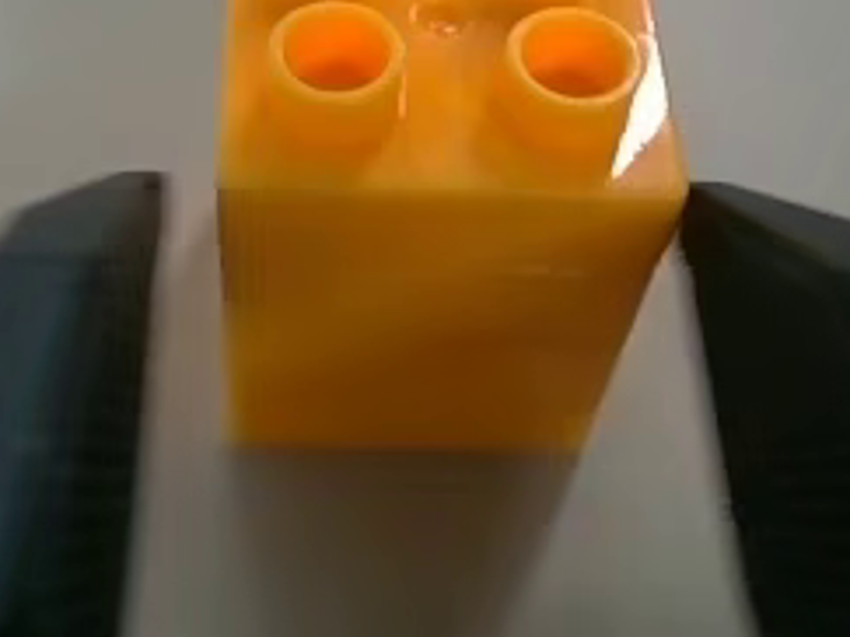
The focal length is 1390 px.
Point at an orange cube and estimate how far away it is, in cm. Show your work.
Pixel: (449, 152)
Edges: (222, 150), (684, 158)
Apparent size = √((684 - 222)² + (158 - 150)²) = 462 px
True size ≈ 3.2 cm
Distance = focal length × true size / apparent size = 1390 × 3.2 / 462 = 9.6 cm
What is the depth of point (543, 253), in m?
0.097
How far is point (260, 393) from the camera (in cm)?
11.6
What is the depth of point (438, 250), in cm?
9.7
